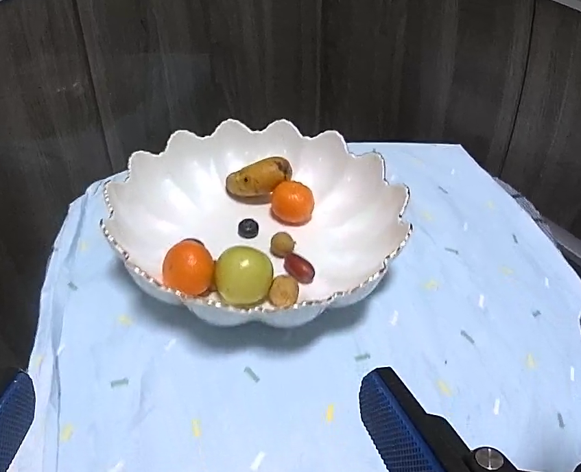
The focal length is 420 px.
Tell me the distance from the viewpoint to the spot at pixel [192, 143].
45.9 centimetres
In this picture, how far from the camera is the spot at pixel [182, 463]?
24.5 centimetres
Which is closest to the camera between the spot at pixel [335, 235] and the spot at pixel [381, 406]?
the spot at pixel [381, 406]
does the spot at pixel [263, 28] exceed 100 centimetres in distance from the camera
nope
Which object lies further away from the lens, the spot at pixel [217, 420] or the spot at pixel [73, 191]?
the spot at pixel [73, 191]
